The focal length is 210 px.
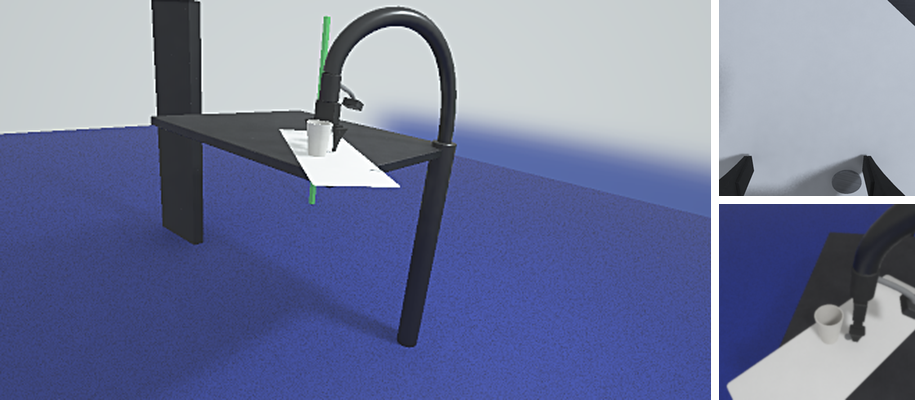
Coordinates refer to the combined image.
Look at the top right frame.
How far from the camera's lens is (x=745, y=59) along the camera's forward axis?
0.412 feet

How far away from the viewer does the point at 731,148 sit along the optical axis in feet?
0.50

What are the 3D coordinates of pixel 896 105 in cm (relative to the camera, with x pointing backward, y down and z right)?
(-13.2, 0.5, 5.0)

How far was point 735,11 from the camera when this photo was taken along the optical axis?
0.378ft

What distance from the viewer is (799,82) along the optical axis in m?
0.13

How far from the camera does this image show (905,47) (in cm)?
11.7

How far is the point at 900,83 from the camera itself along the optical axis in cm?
12.6

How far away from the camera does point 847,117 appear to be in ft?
0.45

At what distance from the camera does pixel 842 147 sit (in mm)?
147

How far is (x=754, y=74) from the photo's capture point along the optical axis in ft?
0.42
